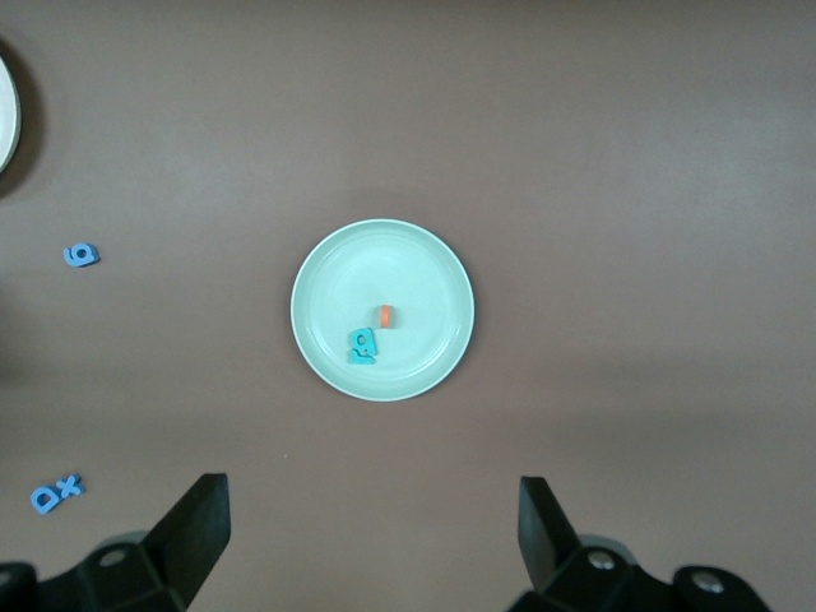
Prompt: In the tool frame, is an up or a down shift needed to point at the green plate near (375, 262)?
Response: Up.

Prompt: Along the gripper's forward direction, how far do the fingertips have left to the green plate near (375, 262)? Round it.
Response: 39 cm.

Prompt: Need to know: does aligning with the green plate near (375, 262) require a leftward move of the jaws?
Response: Yes.

